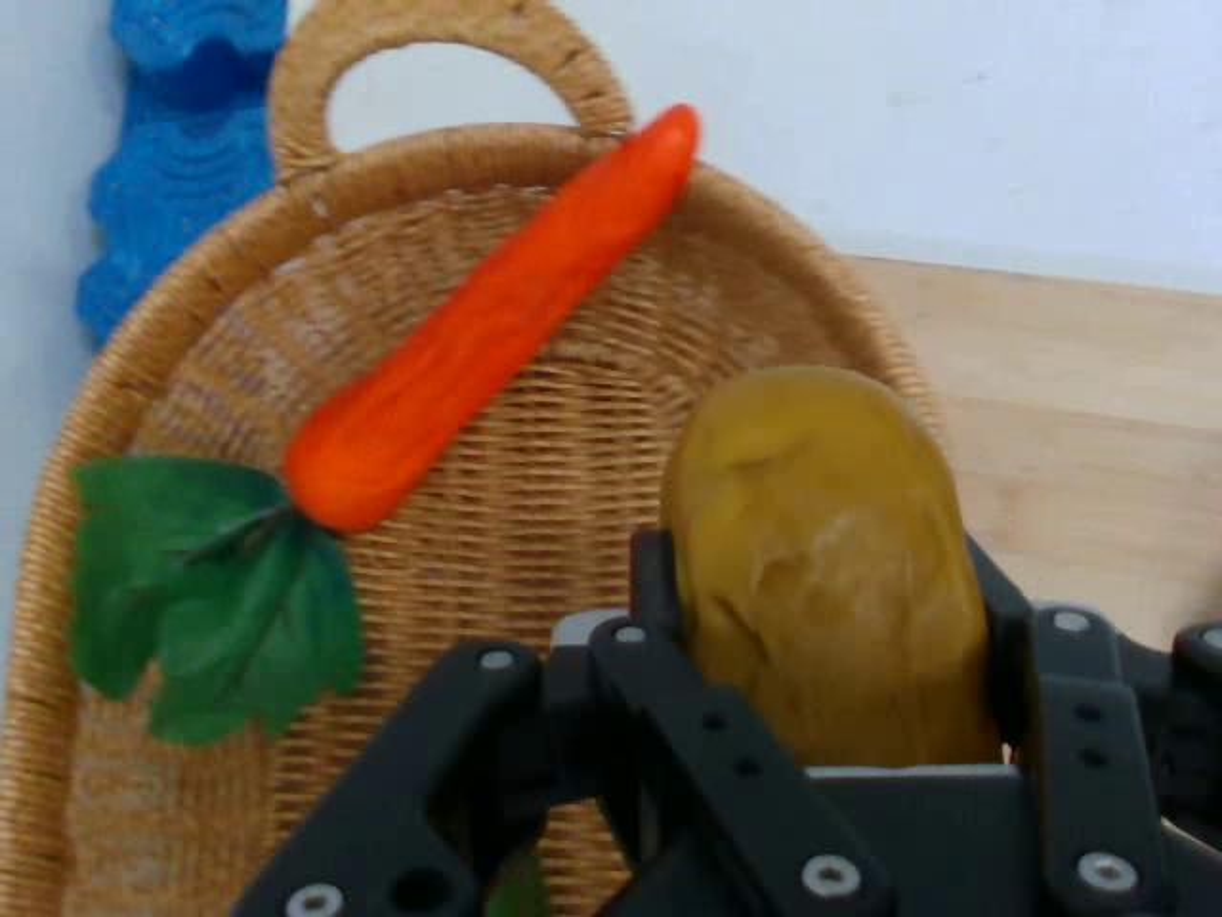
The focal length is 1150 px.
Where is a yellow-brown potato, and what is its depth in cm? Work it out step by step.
Position in the image: (827, 556)
Endpoints: (683, 606), (965, 547)
Size in pixels = √((965 − 683)² + (606 − 547)²) = 288 px
True size ≈ 4.0 cm
Distance = focal length × true size ÷ size in pixels = 1150 × 4.0 ÷ 288 = 16.0 cm
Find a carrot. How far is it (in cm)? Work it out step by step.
Position in the image: (487, 325)
Endpoints: (305, 514), (682, 105)
Size in pixels = √((682 − 305)² + (514 − 105)²) = 556 px
True size ≈ 16.9 cm
Distance = focal length × true size ÷ size in pixels = 1150 × 16.9 ÷ 556 = 35.0 cm
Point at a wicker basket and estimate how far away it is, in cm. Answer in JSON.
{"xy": [552, 440], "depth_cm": 38.2}
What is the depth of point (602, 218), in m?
0.321
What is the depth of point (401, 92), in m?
0.451
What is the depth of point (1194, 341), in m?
0.362
